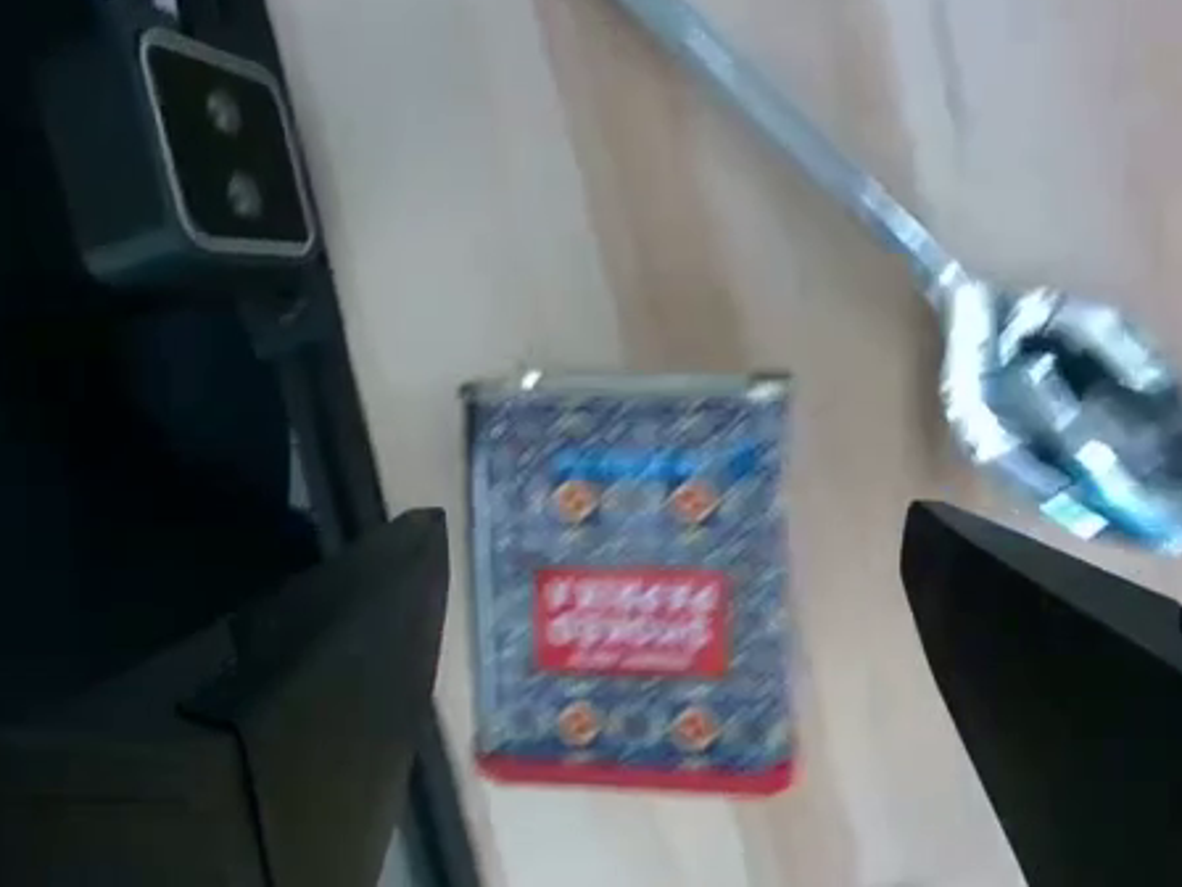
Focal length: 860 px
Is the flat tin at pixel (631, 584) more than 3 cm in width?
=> yes
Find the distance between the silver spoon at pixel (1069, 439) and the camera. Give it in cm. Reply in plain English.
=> The z-distance from the camera to the silver spoon at pixel (1069, 439) is 17.3 cm.
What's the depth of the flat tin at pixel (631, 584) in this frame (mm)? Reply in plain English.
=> The flat tin at pixel (631, 584) sits 163 mm from the camera.
